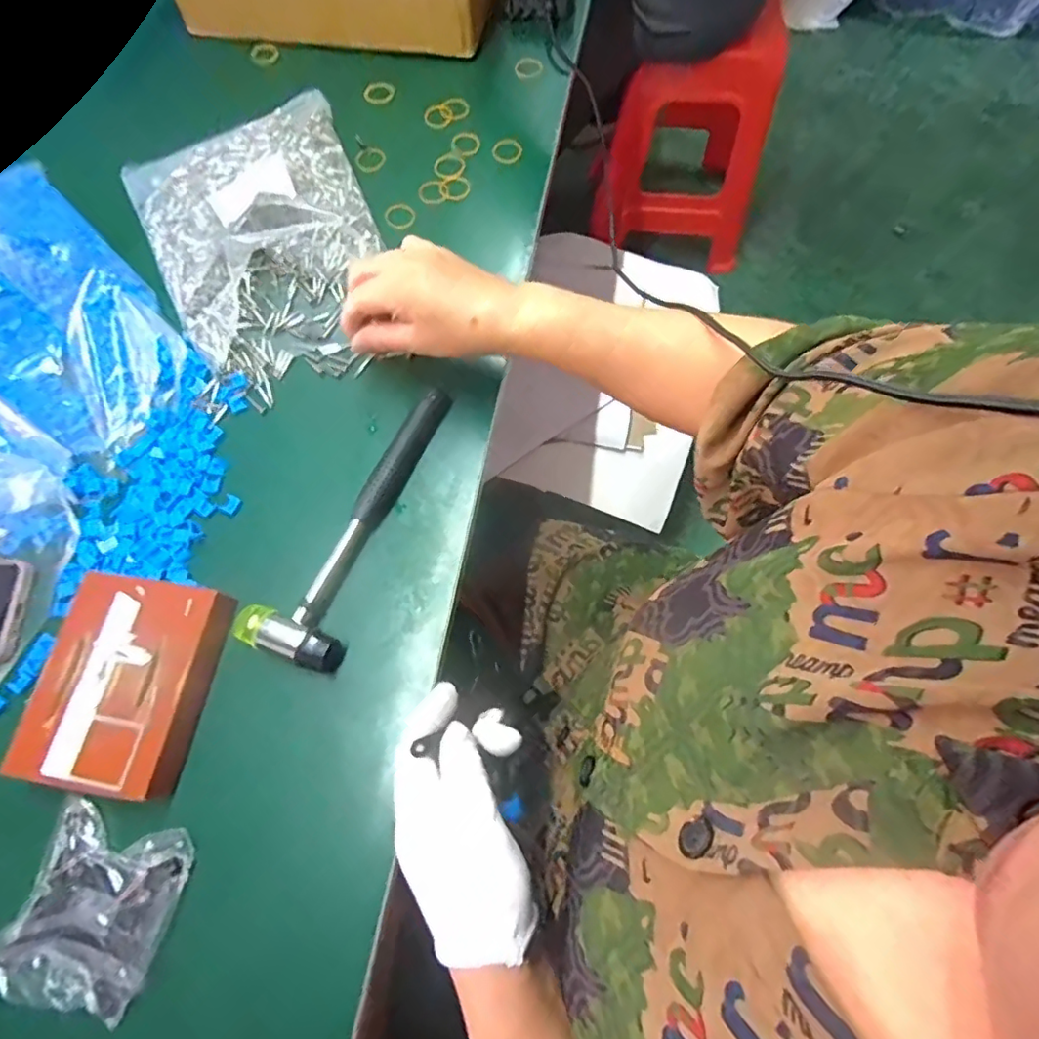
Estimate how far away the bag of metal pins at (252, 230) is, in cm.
52.4
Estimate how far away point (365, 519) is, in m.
0.428
